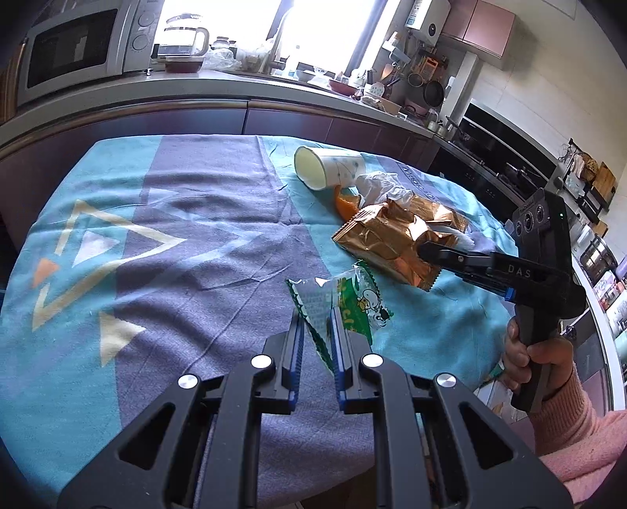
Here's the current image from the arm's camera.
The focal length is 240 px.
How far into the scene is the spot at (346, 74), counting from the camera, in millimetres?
1393

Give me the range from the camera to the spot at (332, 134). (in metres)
0.807

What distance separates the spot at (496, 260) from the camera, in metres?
0.152

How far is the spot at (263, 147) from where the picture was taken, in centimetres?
35.1

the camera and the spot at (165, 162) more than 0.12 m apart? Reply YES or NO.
YES

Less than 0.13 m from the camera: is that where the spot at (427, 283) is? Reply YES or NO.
NO

